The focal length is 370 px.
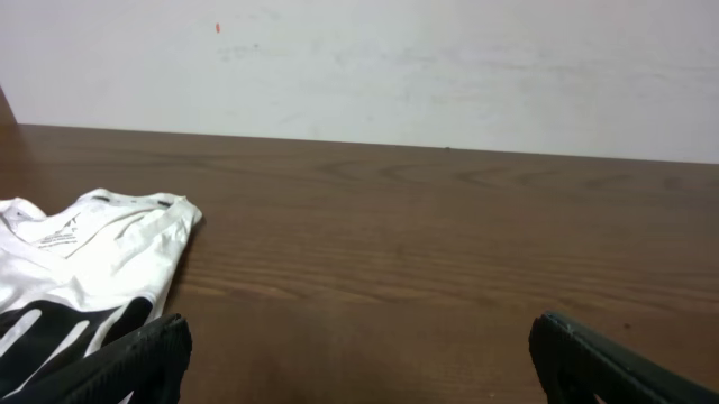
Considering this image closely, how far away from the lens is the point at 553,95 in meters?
0.571

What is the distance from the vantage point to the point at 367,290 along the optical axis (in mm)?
334

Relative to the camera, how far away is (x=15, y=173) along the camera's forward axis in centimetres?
46.9

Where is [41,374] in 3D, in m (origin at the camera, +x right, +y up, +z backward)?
(-0.207, -0.111, -0.234)

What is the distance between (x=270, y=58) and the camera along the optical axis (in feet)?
1.787

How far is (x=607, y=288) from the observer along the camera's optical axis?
35.3 centimetres

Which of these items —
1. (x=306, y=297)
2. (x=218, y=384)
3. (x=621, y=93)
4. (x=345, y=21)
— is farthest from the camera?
(x=621, y=93)

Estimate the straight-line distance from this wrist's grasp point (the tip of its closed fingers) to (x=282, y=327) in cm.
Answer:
21.9

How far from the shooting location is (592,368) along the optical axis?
7.2cm

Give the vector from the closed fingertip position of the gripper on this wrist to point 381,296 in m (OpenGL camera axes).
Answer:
(0.018, -0.050, -0.232)

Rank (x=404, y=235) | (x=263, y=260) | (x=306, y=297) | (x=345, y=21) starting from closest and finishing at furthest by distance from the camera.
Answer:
(x=306, y=297), (x=263, y=260), (x=404, y=235), (x=345, y=21)

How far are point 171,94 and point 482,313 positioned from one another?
1.813 feet

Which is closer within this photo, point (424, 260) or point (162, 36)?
point (424, 260)

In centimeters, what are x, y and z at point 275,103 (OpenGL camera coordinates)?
(-13.7, 15.8, -58.0)

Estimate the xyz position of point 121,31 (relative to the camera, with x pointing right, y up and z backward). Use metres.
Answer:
(-0.352, 0.251, -0.529)

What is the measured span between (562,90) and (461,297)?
0.417m

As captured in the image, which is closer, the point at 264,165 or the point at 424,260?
the point at 424,260

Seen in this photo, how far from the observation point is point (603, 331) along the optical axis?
30.9cm

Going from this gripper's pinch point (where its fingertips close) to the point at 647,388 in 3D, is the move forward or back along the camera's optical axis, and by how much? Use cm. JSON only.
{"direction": "back", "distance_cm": 3.6}

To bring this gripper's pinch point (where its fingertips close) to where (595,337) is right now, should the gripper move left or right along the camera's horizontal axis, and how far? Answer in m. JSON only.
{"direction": "right", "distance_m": 0.050}

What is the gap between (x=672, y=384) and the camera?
0.058 m

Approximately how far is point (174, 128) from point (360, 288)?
45.9 cm

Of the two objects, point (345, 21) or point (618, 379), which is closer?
point (618, 379)

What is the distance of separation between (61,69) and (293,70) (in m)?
0.360

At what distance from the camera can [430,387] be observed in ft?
0.845

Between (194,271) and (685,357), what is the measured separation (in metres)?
0.425

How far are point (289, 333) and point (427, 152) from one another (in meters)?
0.402
